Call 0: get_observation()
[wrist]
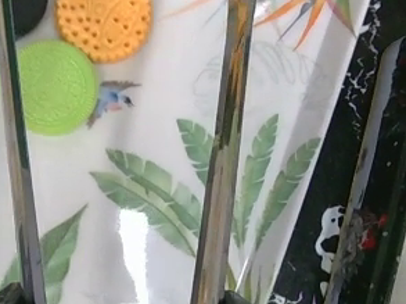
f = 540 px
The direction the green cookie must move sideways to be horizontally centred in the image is right.
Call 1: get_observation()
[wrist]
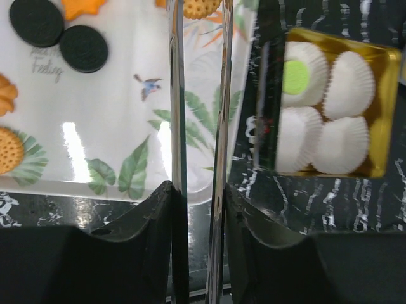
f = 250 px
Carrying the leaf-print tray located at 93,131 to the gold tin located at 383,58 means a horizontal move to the right in the frame.
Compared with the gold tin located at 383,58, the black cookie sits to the left in the photo.
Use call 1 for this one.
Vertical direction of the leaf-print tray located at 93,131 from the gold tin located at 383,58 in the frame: down
